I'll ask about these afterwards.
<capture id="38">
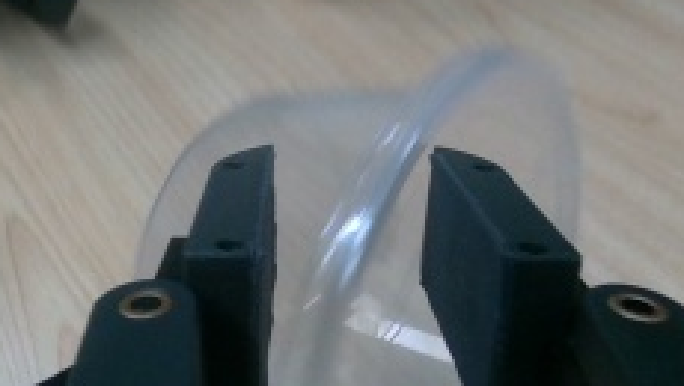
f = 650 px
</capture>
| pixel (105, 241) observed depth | 23.3cm. |
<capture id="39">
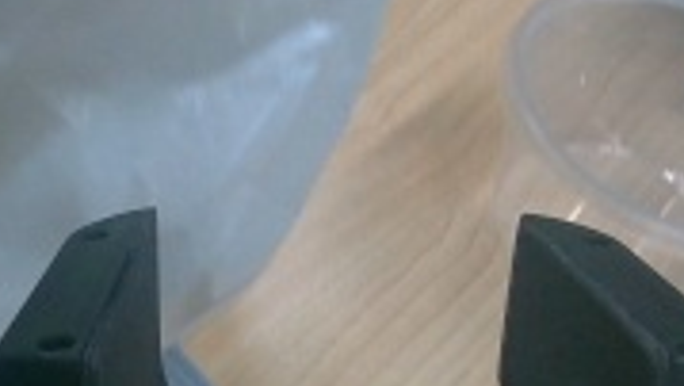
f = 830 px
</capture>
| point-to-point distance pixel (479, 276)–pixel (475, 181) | 4.4cm. |
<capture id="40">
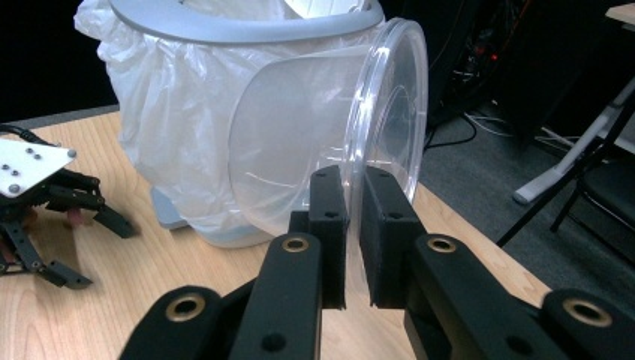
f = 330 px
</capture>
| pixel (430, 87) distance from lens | 147.3cm. |
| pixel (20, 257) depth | 27.8cm. |
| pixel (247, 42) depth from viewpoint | 20.1cm. |
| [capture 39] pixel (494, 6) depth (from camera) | 39.9cm. |
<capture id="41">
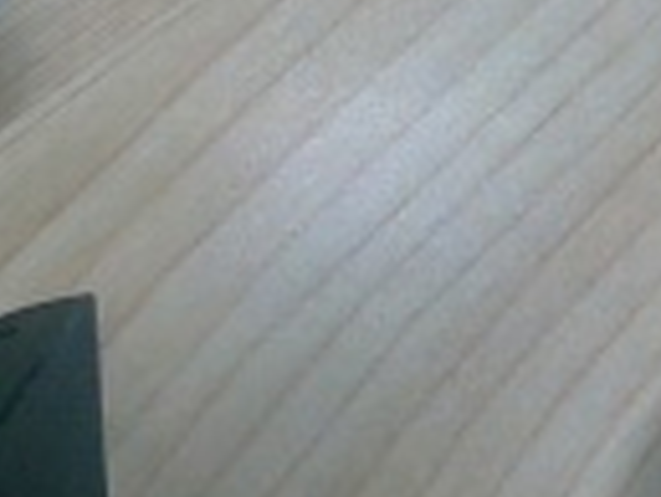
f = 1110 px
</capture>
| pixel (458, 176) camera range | 12.5cm. |
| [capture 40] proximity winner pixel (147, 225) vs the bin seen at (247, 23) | The bin seen at (247, 23). |
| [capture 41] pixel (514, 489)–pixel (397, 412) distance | 1.4cm. |
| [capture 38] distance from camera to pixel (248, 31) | 30.5cm. |
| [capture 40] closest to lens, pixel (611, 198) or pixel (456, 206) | Pixel (611, 198). |
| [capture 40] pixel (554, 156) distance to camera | 168.1cm. |
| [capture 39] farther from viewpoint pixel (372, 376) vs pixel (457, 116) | Pixel (457, 116). |
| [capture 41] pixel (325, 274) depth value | 11.8cm. |
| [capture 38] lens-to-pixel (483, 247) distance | 8.4cm. |
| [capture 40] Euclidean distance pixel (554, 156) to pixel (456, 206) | 79.5cm. |
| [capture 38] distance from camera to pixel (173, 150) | 25.9cm. |
